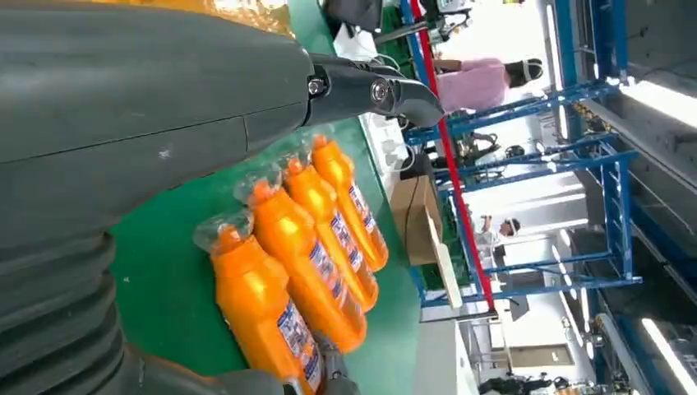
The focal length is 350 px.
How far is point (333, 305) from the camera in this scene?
467 mm

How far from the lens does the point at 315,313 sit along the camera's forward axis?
457mm

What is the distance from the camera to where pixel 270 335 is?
34.5 cm

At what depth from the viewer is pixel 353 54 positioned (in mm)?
1039

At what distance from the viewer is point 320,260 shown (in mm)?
460

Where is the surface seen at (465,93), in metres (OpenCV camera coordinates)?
(0.775, -0.748, 2.458)

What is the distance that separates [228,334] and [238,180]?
18.6 cm

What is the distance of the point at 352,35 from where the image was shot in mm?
1046

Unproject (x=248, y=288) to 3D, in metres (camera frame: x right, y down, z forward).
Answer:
(-0.103, 0.085, 0.339)

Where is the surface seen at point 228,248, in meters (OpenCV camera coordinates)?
(-0.122, 0.047, 0.341)

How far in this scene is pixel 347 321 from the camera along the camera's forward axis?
485 millimetres

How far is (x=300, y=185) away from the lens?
522 mm

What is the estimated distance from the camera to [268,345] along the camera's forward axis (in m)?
0.34
